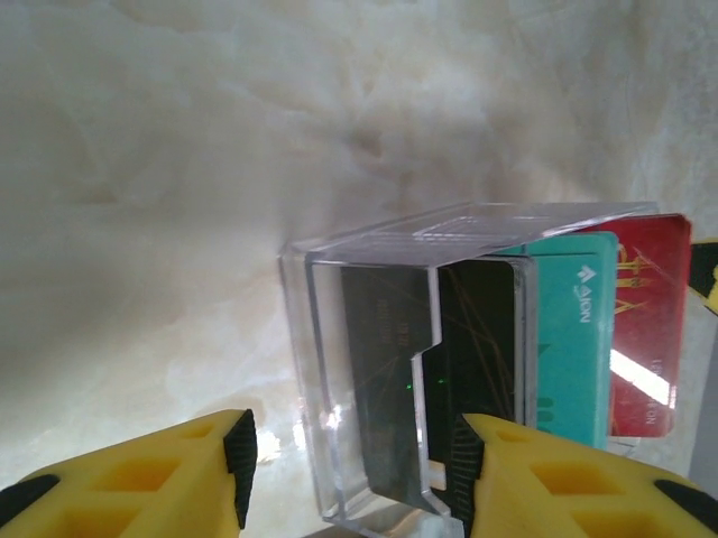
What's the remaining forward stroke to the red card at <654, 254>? around 2.8 inches
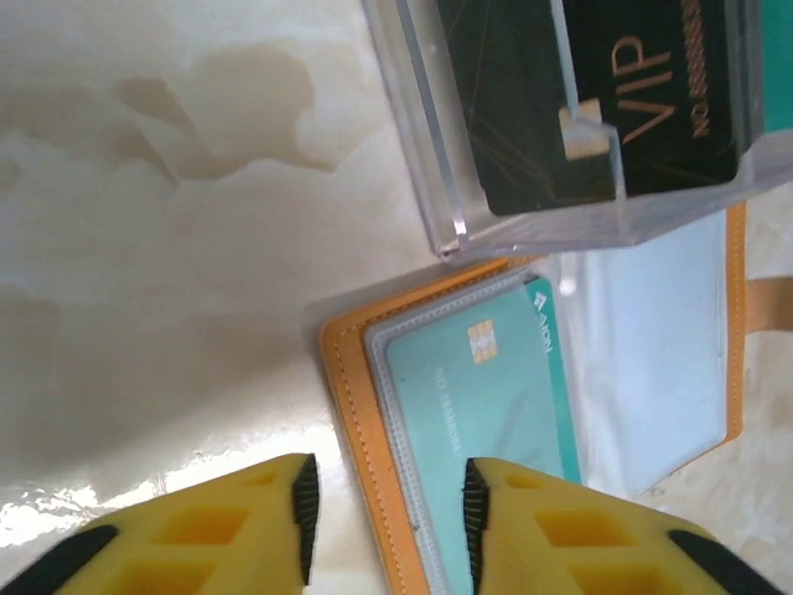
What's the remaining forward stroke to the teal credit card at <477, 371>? around 1.6 inches
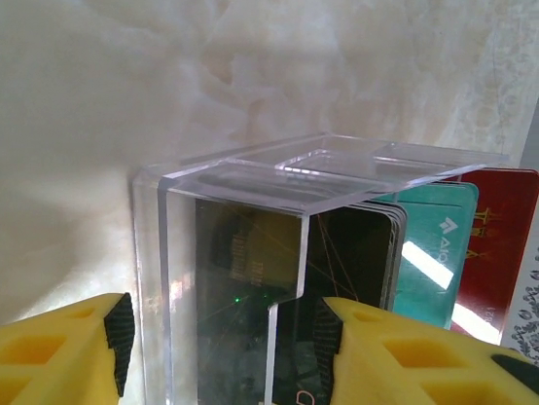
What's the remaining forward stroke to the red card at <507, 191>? around 1.7 inches
